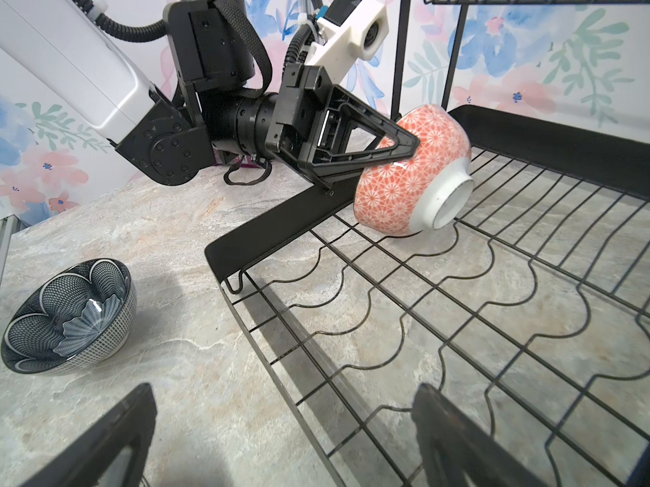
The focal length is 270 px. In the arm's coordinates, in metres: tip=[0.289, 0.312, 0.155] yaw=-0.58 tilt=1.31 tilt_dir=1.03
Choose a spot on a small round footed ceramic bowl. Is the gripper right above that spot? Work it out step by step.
Small round footed ceramic bowl: pixel (414, 193)
Going straight down, the gripper lands at: (315, 485)
Offset right in the picture ≈ 0.096 m
Offset up in the picture ≈ 0.150 m
Picture right, in the arm's axes = (cos(yaw), sin(yaw)) = (cos(-0.58), sin(-0.58)) = (0.836, -0.548)
Picture up, in the arm's axes = (-sin(yaw), cos(yaw)) = (0.548, 0.836)
Move = offset right × picture right + offset up × picture up = 0.096 × (0.836, -0.548) + 0.150 × (0.548, 0.836) = (0.162, 0.073) m
Goal = tip + move = (0.289, 0.312) + (0.162, 0.073) = (0.451, 0.385) m
Length of the move = √(0.162² + 0.073²) = 0.178 m
Lined up (within 0.02 m)? 0.178 ≥ 0.02, so no
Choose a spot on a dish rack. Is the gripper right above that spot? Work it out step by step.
Dish rack: pixel (527, 308)
Going straight down, the gripper lands at: (315, 485)
Offset right in the picture ≈ 0.194 m
Offset up in the picture ≈ 0.108 m
Picture right, in the arm's axes = (cos(yaw), sin(yaw)) = (cos(-0.58), sin(-0.58)) = (0.836, -0.548)
Picture up, in the arm's axes = (-sin(yaw), cos(yaw)) = (0.548, 0.836)
Move = offset right × picture right + offset up × picture up = 0.194 × (0.836, -0.548) + 0.108 × (0.548, 0.836) = (0.221, -0.016) m
Goal = tip + move = (0.289, 0.312) + (0.221, -0.016) = (0.510, 0.296) m
Length of the move = √(0.221² + (-0.016)²) = 0.222 m
Lined up (within 0.02 m)? 0.222 ≥ 0.02, so no
